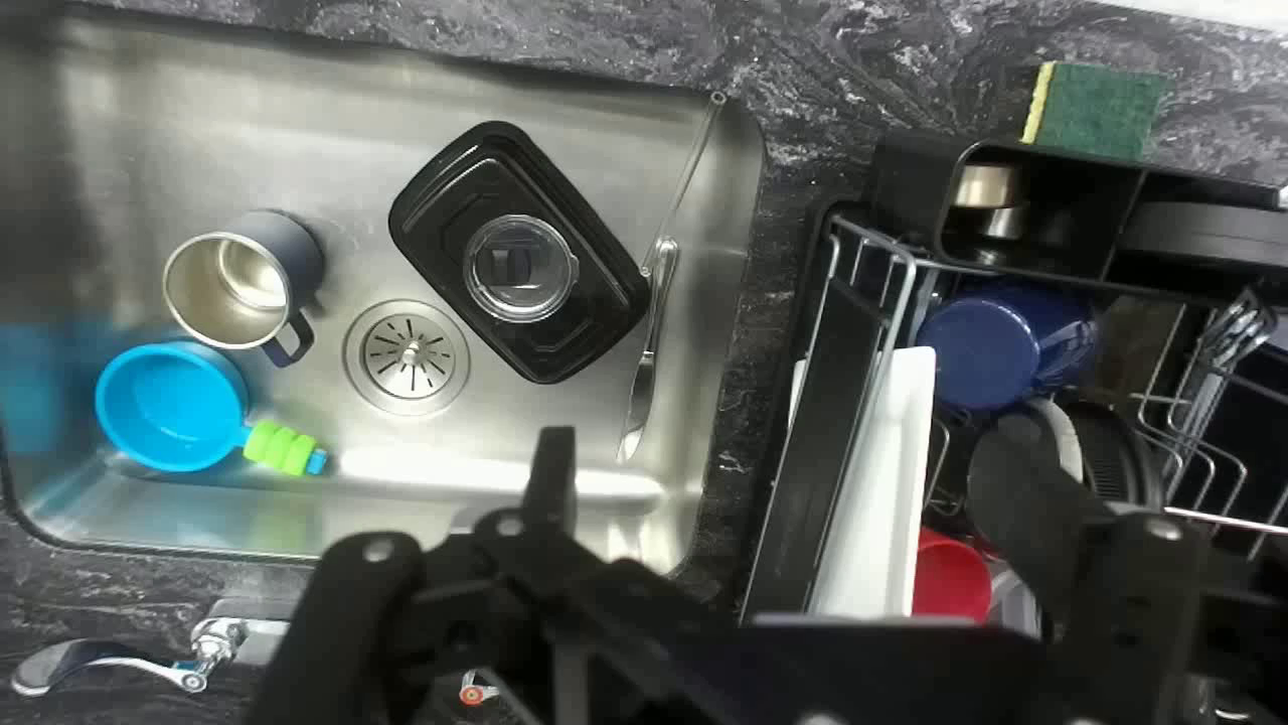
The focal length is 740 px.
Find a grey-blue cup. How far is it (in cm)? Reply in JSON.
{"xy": [244, 270], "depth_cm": 62.4}
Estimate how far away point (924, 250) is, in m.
0.380
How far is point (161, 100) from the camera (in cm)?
59.2
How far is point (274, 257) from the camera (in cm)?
53.7
